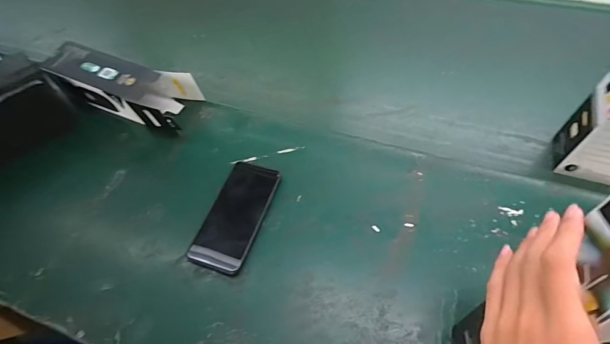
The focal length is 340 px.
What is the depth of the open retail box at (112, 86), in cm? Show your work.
Edge pixels: (46, 58), (205, 101)
Physical size: about 30.0 cm
Size in pixels = sqrt((205 - 46)^2 + (101 - 58)^2) = 165 px
Distance from the camera = focal length * physical size / size in pixels = 340 * 30.0 / 165 = 61.8 cm
